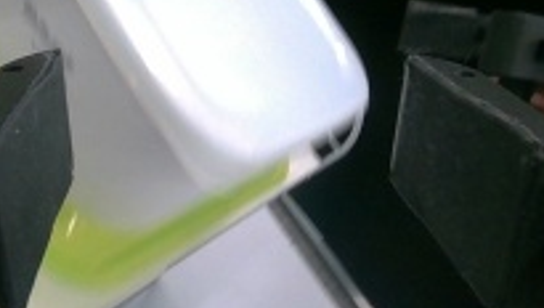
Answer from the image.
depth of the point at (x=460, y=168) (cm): 10
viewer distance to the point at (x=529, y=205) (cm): 8
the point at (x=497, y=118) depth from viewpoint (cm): 9
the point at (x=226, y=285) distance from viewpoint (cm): 57
